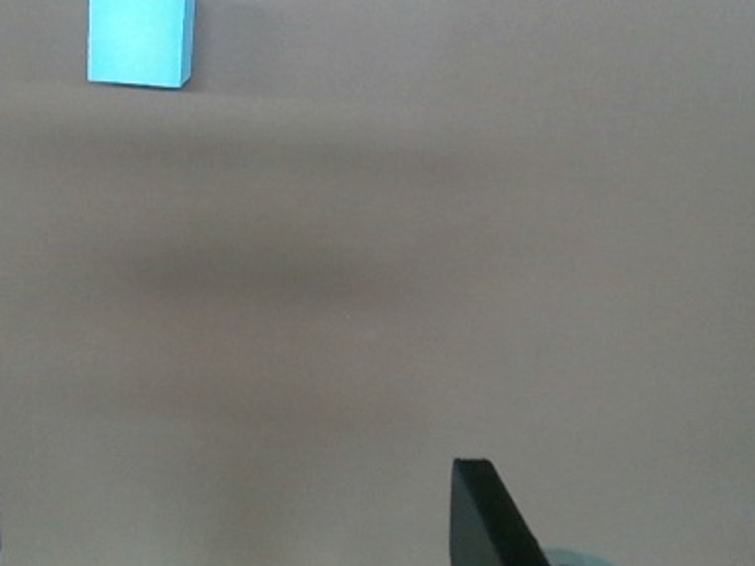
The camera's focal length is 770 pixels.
How far must the arm move sideways so the gripper is aligned with the blue block at (140,26)?
A) left 78 mm
B) right 78 mm
A)
Determine the vertical component, in the gripper camera image, of the blue block at (140,26)'s offset from the gripper's pointing line.
A) down 133 mm
B) up 133 mm
B)
